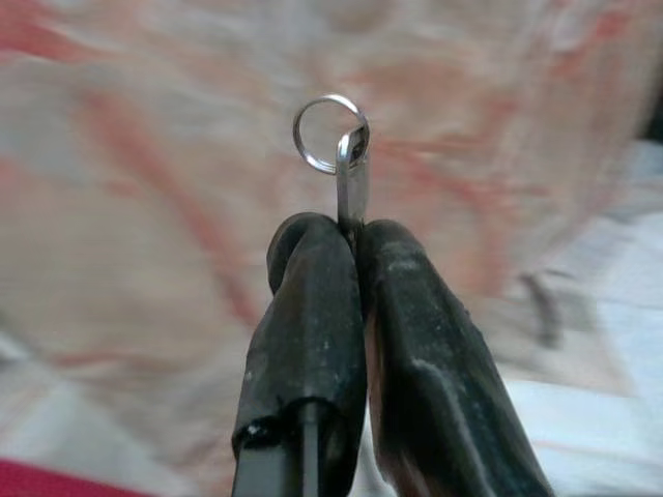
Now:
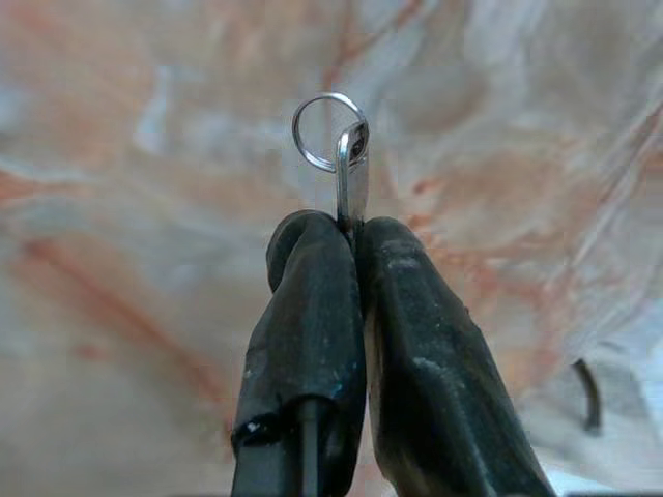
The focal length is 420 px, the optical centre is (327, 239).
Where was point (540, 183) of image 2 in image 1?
[453, 86]
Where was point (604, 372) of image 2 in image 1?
[557, 297]
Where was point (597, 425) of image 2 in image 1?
[553, 340]
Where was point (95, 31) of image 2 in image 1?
out of view
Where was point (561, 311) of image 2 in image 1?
[497, 215]
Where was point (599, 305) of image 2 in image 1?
[532, 216]
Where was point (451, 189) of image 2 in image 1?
[378, 84]
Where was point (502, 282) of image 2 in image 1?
[437, 177]
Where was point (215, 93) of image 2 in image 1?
out of view
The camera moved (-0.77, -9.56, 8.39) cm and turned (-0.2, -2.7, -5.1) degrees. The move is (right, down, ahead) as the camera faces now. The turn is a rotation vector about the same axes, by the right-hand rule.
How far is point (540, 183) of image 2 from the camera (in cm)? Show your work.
Match in image 1: (453, 86)
Lens distortion: small
Without the rotation = (453, 86) rotated by (0.2, 2.7, 5.1) degrees = (489, 95)
Disparity in y = 95 - 183 = -88 px
Pixels from centre = 95 - 239 = -144 px
Depth = (focal length * move down - pixels from centre * move ahead) / disparity = (420 * (-9.56) - (-144) * 8.39) / (-88) = (-4015.2 - (-1208.16)) / (-88) = -2807.04 / (-88) = 31.9 cm
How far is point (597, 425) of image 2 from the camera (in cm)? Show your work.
Match in image 1: (553, 340)
Lens distortion: small
Without the rotation = (553, 340) rotated by (0.2, 2.7, 5.1) degrees = (569, 362)
Disparity in y = 362 - 425 = -63 px
Pixels from centre = 362 - 239 = 123 px
Depth = (focal length * move down - pixels from centre * move ahead) / disparity = (420 * (-9.56) - 123 * 8.39) / (-63) = (-4015.2 - 1031.97) / (-63) = -5047.17 / (-63) = 80.1 cm
